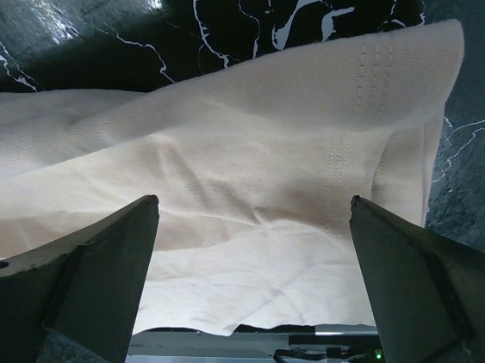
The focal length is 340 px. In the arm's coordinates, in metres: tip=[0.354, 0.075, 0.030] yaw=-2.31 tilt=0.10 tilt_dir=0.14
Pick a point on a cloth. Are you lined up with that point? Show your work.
Cloth: at (255, 152)
Where the gripper would land: (254, 181)
Offset right in the picture: about 0.000 m
Offset up in the picture: about 0.018 m
Picture right, in the arm's axes = (cos(yaw), sin(yaw)) = (cos(-2.31), sin(-2.31)) = (-0.674, -0.739)
Picture up, in the arm's axes = (-sin(yaw), cos(yaw)) = (0.739, -0.674)
Move = offset right * picture right + offset up * picture up = 0.000 * (-0.674, -0.739) + 0.018 * (0.739, -0.674) = (0.013, -0.012) m
New position = tip + move = (0.354, 0.075) + (0.013, -0.012) = (0.367, 0.063) m
Length of the move = sqrt(0.013^2 + (-0.012)^2) = 0.018 m
Lined up (within 0.02 m)? 0.018 < 0.02, so yes
